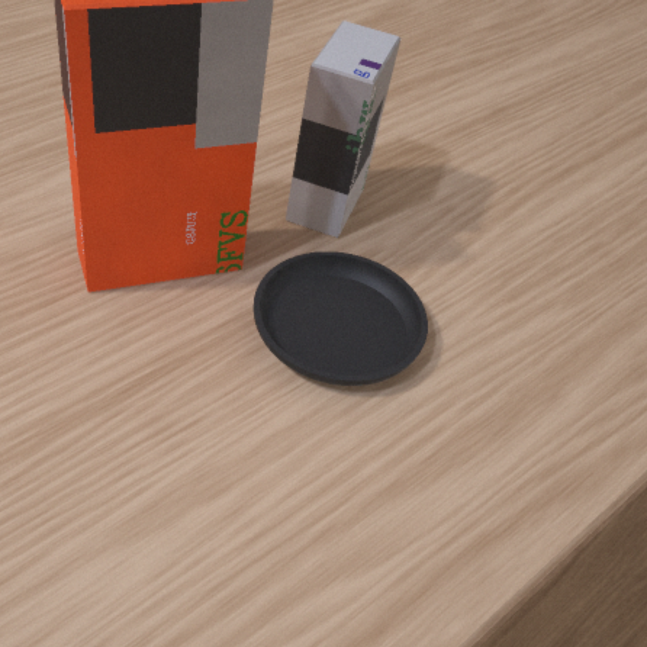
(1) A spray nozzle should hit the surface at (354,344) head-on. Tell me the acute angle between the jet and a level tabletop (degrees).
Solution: Roughly 90 degrees
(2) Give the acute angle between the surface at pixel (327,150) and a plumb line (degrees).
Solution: Roughly 0 degrees
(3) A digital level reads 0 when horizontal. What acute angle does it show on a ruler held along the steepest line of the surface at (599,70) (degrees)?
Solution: Roughly 0 degrees
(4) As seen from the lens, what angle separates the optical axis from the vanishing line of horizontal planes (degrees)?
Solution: Roughly 46 degrees
